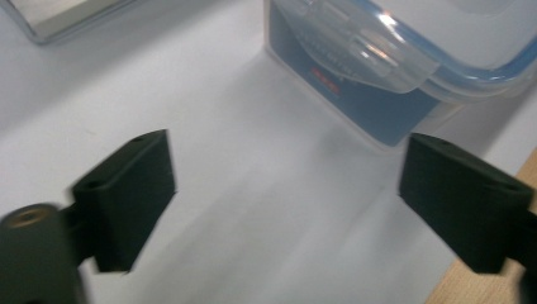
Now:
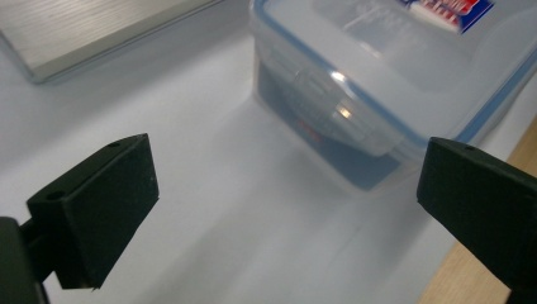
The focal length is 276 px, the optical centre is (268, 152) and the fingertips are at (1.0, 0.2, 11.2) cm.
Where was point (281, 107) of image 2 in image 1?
[295, 57]
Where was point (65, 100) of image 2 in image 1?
[69, 60]
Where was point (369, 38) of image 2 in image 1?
out of view
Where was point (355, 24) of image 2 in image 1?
out of view
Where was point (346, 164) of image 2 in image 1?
[369, 116]
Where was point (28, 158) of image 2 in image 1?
[32, 120]
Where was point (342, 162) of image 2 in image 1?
[365, 115]
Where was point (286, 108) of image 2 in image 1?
[301, 57]
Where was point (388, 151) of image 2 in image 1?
[420, 84]
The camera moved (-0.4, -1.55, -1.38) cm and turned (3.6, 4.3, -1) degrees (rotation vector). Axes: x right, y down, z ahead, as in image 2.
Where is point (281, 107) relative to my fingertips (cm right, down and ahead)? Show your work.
Same point in image 1: (295, 57)
Lens distortion: small
Without the rotation = (295, 57) rotated by (-3.6, -4.3, 1) degrees = (275, 77)
Parallax in y = 77 - 107 = -30 px
Pixels from centre = 77 - 152 = -75 px
Depth = (focal length * move down - pixels from centre * move ahead) / parallax = (276 * (-1.55) - (-75) * (-1.38)) / (-30) = (-427.8 - 103.5) / (-30) = -531.3 / (-30) = 17.7 cm
Right of the camera = (x - centre x) * depth / focal length = (281 - 268) * 17.7 / 276 = 0.8 cm
Down from the camera = (y - centre y) * depth / focal length = (107 - 152) * 17.7 / 276 = -2.9 cm
From the fingertips = (right, down, depth) - fingertips = (0.8, -2.9, 17.7) - (1.0, 0.2, 11.2) = (-0.2, -3.1, 6.5) cm
If I closed now, would that point be between the fingertips? no
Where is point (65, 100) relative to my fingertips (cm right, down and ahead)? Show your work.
Same point in image 1: (69, 60)
Lens distortion: small
Without the rotation = (69, 60) rotated by (-3.6, -4.3, 1) degrees = (42, 70)
Parallax in y = 70 - 100 = -30 px
Pixels from centre = 70 - 152 = -82 px
Depth = (focal length * move down - pixels from centre * move ahead) / parallax = (276 * (-1.55) - (-82) * (-1.38)) / (-30) = (-427.8 - 113.16) / (-30) = -540.96 / (-30) = 18.0 cm
Right of the camera: about -13.4 cm
Down from the camera: about -3.4 cm
From the fingertips = (right, down, depth) - fingertips = (-13.4, -3.4, 18.0) - (1.0, 0.2, 11.2) = (-14.4, -3.6, 6.8) cm
If I closed now, would that point be between the fingertips? no
